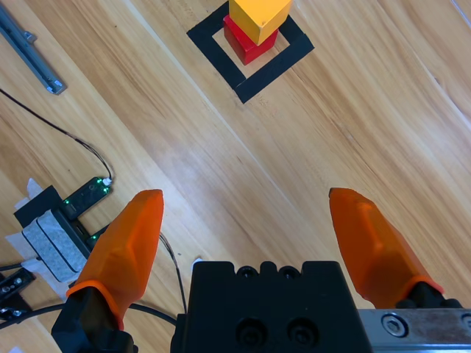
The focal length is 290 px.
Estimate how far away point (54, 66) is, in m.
0.320
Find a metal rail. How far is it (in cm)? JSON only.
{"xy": [29, 51], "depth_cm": 30.5}
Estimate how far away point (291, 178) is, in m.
0.331
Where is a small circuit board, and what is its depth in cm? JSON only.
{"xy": [77, 199], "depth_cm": 31.6}
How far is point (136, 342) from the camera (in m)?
0.336
